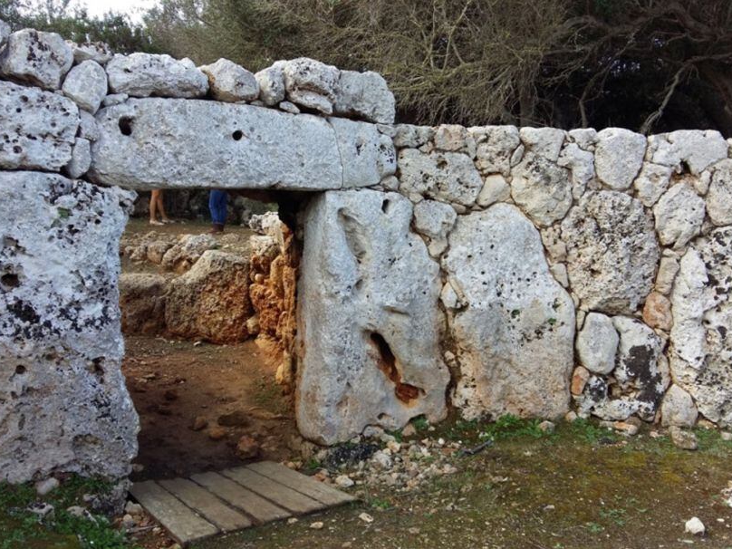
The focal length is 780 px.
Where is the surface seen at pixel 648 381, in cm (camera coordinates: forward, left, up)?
(511, -184, -70)

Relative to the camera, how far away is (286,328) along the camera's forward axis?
238 inches

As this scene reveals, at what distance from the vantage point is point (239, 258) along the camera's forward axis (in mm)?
7546

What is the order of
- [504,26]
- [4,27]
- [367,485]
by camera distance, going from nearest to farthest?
1. [4,27]
2. [367,485]
3. [504,26]

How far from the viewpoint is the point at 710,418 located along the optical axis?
5056 mm

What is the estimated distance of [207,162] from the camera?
4.20 m

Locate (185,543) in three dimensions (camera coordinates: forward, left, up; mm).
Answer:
(3673, 859, -1276)

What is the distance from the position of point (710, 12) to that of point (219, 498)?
6.63 meters

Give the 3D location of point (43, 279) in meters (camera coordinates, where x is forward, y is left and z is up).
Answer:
(3.76, 1.57, -0.02)

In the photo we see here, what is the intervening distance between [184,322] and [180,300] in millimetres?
215

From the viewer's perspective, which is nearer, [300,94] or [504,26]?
[300,94]

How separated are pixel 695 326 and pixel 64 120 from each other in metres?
3.95

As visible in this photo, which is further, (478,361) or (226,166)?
(478,361)

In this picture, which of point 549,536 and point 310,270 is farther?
point 310,270

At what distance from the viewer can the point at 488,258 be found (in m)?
5.08

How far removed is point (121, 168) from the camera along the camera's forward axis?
3968mm

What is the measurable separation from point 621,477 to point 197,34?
8.40 meters

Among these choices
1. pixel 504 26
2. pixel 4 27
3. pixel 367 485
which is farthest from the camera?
pixel 504 26

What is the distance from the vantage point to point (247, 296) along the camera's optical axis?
751 cm

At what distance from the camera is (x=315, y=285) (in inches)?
187

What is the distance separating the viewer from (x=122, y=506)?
3.96 m

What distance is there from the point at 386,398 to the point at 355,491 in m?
0.74

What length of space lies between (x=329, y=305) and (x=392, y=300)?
1.40 ft
